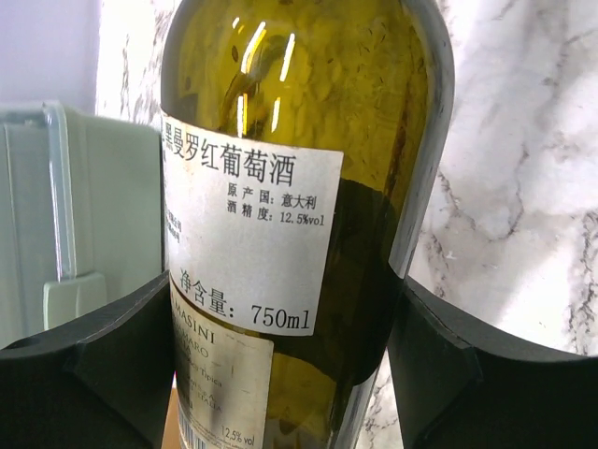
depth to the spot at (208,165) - 2.9 inches.
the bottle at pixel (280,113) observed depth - 2.6 inches.
